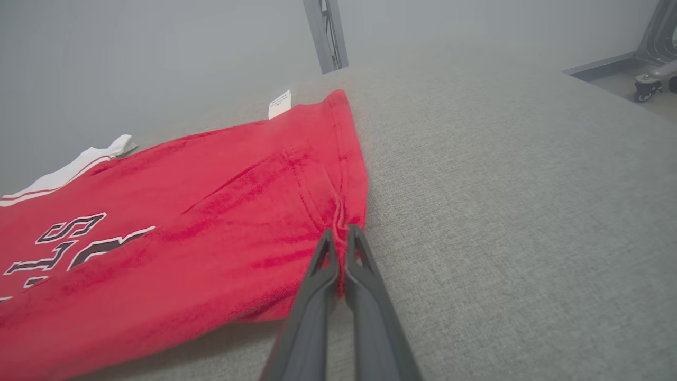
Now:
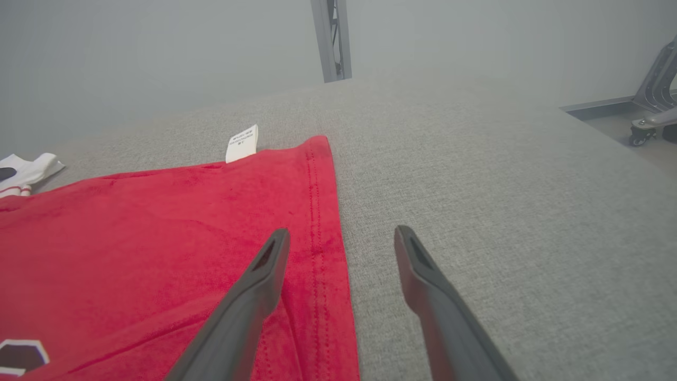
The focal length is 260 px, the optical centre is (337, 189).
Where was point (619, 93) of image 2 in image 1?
[620, 51]
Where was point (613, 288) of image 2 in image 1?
[614, 219]
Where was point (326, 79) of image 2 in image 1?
[323, 71]
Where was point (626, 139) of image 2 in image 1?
[632, 96]
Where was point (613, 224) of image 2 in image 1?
[611, 165]
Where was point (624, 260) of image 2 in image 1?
[623, 195]
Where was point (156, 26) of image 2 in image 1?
[158, 39]
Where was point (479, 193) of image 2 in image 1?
[484, 152]
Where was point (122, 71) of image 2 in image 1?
[131, 87]
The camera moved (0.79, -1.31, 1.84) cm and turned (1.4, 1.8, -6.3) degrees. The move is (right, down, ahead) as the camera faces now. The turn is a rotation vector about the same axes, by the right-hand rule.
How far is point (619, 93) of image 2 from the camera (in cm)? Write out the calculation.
Same point in image 1: (620, 51)
Lens distortion: too large to triangulate
Estimated depth: about 79.9 cm
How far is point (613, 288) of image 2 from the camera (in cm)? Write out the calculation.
Same point in image 1: (614, 219)
Lens distortion: too large to triangulate
Estimated depth: about 12.2 cm
